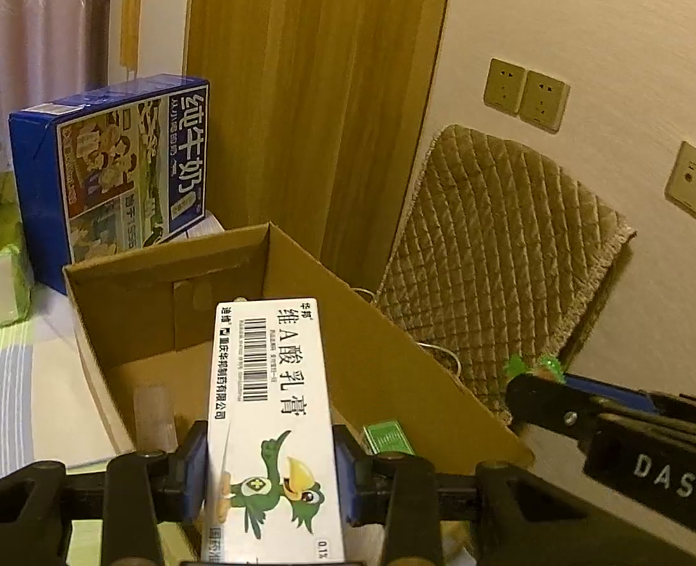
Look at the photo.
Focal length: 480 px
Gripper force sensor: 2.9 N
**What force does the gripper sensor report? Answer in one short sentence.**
The gripper force sensor reports 2.9 N.

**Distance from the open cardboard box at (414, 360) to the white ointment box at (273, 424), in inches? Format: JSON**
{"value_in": 9.2}

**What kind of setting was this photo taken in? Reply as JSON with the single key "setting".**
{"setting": "indoor room in a home"}

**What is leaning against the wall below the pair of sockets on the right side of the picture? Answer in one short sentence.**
It is a tan quilted pad or mat.

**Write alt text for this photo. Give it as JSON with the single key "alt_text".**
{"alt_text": "A black gripper holds a white box with a green cartoon bird on it above an open cardboard box."}

